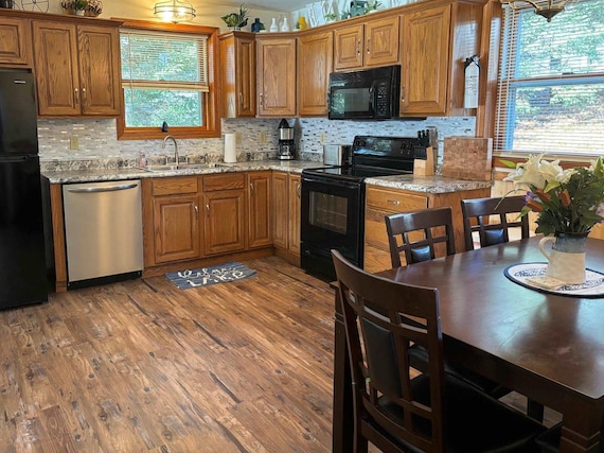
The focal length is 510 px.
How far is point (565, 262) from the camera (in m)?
1.729
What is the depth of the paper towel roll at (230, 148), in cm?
500.4
